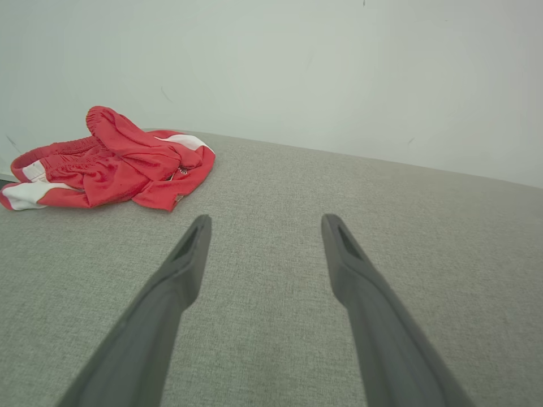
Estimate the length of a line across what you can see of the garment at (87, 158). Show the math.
Physical span ≈ 22.5 cm
Opposite edges: (17, 158), (214, 158)
Span in the image = 214 - 17 = 197 px
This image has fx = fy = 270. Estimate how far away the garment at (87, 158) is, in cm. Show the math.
Depth = focal length * physical span / span in the image = 270 * 22.5 / 197 = 30.8 cm
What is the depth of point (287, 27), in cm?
53.1
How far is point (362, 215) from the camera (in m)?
0.30
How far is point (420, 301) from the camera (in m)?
0.22
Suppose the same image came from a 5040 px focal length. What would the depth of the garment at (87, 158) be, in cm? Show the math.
Depth = focal length * physical span / span in the image = 5040 * 22.5 / 197 = 575.6 cm
